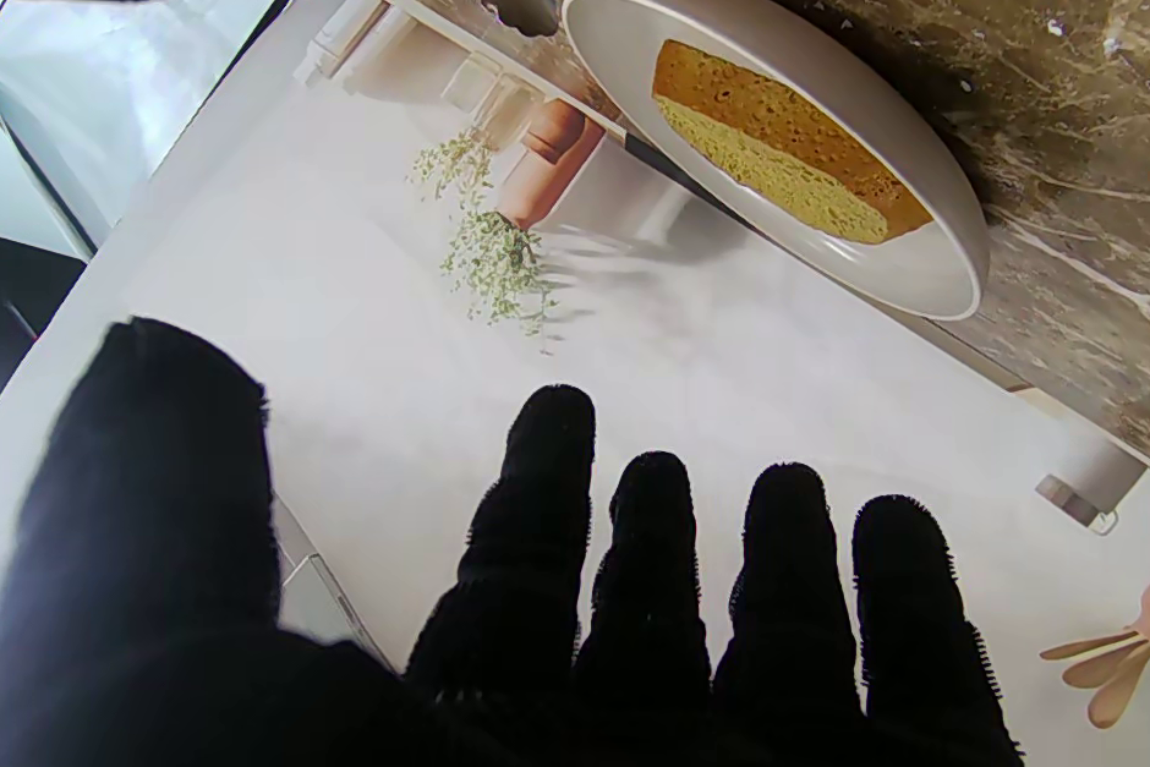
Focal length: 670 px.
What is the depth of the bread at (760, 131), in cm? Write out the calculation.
Real span ≈ 15.1 cm
Edges: (656, 63), (908, 230)
Apparent span = sqrt((908 - 656)^2 + (230 - 63)^2) = 302 px
Depth = focal length * real span / apparent span = 670 * 15.1 / 302 = 33.5 cm
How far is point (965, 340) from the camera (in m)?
0.539
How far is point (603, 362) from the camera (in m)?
0.773
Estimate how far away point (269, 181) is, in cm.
105.9
